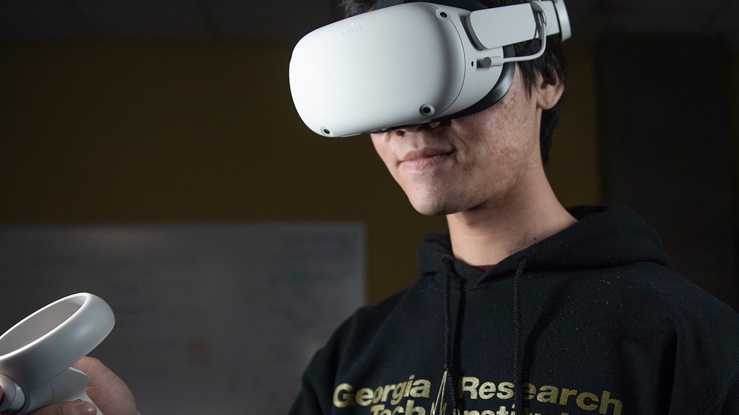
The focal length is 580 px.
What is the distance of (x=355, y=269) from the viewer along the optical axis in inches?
115

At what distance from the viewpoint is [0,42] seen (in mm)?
3195

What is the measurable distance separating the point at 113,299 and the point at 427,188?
2620mm

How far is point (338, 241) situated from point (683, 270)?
171 centimetres

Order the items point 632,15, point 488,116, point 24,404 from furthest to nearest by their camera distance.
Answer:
point 632,15, point 488,116, point 24,404

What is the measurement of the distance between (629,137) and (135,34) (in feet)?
8.29

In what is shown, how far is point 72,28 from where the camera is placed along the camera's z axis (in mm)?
3051

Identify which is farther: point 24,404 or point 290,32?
point 290,32

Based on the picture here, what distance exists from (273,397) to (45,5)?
2078 mm

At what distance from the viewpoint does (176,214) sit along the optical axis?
9.91 feet

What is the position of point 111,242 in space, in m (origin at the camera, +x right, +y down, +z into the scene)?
(-1.25, 0.18, 2.99)

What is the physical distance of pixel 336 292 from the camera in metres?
2.91

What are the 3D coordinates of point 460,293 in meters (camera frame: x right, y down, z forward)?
(0.13, 0.12, 0.82)

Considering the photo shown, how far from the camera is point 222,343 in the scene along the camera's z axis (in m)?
2.87

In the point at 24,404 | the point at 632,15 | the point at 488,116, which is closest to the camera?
the point at 24,404

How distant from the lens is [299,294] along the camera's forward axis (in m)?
2.91

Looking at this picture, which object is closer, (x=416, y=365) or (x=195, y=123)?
(x=416, y=365)

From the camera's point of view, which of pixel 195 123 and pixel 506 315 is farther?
pixel 195 123

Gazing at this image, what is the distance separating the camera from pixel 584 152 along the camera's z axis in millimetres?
2982

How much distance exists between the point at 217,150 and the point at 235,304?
2.59 feet

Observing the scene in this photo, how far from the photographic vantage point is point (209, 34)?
3074 mm

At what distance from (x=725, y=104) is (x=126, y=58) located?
3.08 meters

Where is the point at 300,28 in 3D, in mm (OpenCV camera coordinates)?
(-331, -883, 2974)
